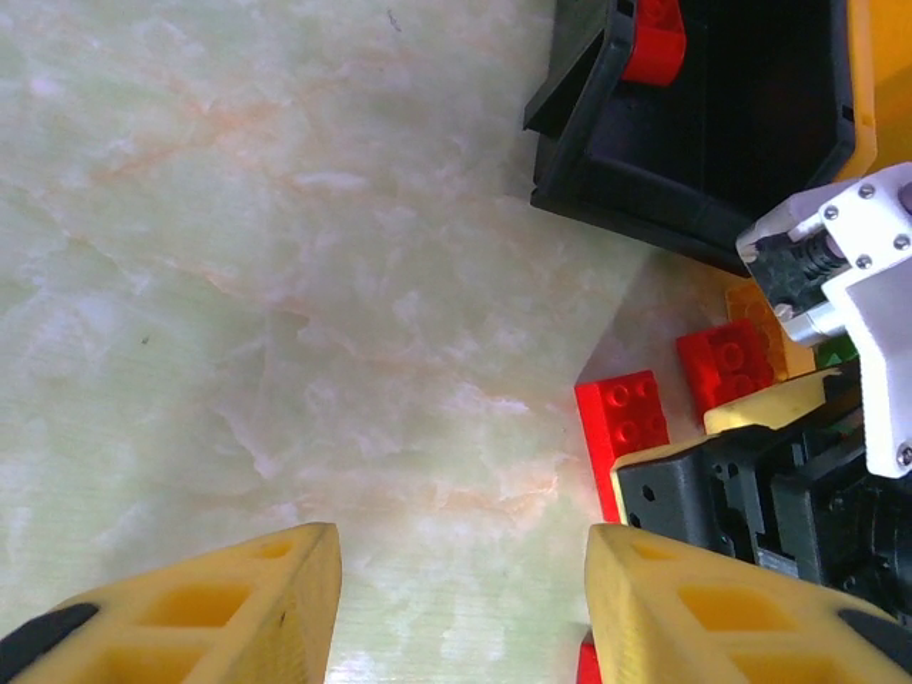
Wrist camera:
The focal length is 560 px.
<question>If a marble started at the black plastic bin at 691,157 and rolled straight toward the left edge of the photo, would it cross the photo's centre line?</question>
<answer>Yes.</answer>
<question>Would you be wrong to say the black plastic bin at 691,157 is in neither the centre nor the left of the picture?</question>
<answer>No.</answer>
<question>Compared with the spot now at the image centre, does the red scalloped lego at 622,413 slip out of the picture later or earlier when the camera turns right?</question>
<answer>Later.</answer>
